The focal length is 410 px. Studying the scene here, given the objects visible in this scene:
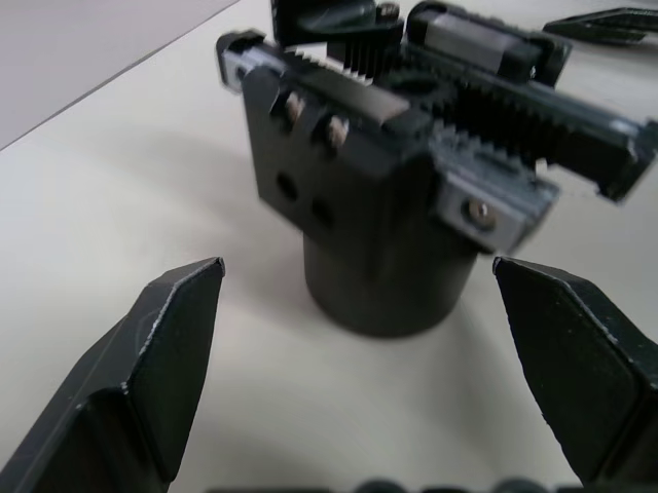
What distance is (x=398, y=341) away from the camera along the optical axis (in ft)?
0.350

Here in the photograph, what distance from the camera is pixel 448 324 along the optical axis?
4.29 inches

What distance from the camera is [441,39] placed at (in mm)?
87

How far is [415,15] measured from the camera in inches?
3.49

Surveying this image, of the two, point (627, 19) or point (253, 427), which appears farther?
point (627, 19)

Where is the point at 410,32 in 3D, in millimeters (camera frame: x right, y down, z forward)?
(19, -47, 91)

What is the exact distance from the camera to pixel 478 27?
0.275ft

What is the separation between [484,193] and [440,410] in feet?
0.177

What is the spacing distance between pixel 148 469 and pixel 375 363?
55 millimetres

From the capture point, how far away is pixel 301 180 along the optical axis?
0.081 m

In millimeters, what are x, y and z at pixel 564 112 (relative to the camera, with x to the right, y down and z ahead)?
(43, -24, 73)

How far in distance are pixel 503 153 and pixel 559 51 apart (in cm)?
3.2

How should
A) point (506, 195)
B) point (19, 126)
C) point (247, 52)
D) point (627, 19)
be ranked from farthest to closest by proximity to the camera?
point (627, 19) > point (19, 126) > point (247, 52) > point (506, 195)

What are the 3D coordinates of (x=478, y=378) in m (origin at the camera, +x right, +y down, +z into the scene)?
(0.036, 0.032, 0.098)

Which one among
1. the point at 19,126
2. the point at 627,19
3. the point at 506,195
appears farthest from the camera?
the point at 627,19

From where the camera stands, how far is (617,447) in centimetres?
6.2

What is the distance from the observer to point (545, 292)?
0.077 metres

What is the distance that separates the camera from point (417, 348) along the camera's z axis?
104 millimetres

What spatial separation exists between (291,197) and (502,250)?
46 mm

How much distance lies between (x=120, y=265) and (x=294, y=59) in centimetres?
7.9

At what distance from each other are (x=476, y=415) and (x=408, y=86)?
0.073 m

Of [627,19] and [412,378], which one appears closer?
[412,378]
